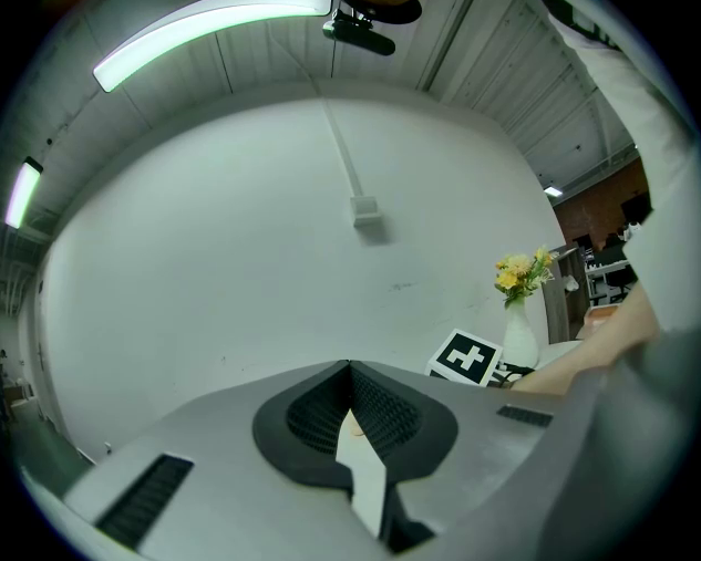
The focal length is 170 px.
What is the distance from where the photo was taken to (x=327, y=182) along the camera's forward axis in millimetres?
526

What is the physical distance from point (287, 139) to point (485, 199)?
3.143 feet

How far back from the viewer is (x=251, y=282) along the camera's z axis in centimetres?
43.4

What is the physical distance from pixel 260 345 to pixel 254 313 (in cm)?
9.0

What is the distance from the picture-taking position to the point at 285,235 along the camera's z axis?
1.548 ft

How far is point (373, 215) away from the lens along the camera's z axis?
1.581 ft

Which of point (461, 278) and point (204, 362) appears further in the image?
point (461, 278)

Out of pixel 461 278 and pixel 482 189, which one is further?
pixel 482 189

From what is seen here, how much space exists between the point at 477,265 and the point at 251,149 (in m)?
1.013

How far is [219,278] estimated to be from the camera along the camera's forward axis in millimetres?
420

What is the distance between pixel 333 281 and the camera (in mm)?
469

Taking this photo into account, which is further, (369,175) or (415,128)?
(415,128)

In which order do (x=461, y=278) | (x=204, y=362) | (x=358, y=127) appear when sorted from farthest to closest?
(x=358, y=127), (x=461, y=278), (x=204, y=362)

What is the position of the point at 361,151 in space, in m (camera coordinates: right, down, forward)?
(0.045, -0.528, 0.579)

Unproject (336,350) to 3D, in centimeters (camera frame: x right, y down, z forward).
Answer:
(-3.9, 19.1, 43.7)

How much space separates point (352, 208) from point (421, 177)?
377 millimetres

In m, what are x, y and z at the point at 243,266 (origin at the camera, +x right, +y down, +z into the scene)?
(-0.312, -0.042, 0.437)

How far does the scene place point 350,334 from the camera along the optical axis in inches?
17.72

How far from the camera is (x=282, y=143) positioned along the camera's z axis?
1.760 ft

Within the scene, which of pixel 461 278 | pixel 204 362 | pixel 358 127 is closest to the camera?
pixel 204 362

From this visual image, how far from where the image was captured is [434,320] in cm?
49.5

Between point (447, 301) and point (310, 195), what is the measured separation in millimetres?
578

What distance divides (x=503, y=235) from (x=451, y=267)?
0.432 metres
